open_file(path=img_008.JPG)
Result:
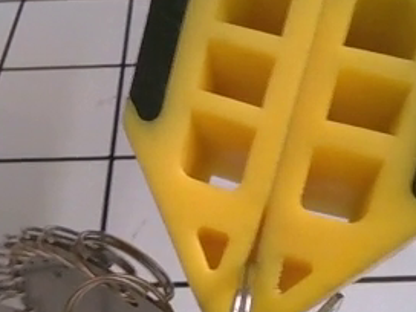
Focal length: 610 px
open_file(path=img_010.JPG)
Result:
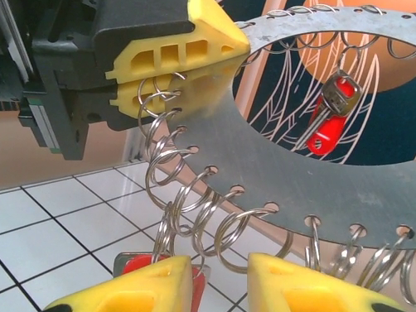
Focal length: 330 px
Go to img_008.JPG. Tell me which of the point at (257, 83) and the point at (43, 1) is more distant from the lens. the point at (43, 1)
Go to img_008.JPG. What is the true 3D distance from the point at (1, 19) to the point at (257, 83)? 0.483 m
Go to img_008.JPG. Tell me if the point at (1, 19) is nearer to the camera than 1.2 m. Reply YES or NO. YES
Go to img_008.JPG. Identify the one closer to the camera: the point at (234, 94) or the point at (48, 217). the point at (234, 94)
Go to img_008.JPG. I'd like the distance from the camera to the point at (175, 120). 0.095 m
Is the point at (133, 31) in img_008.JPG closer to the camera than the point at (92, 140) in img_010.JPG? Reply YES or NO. YES
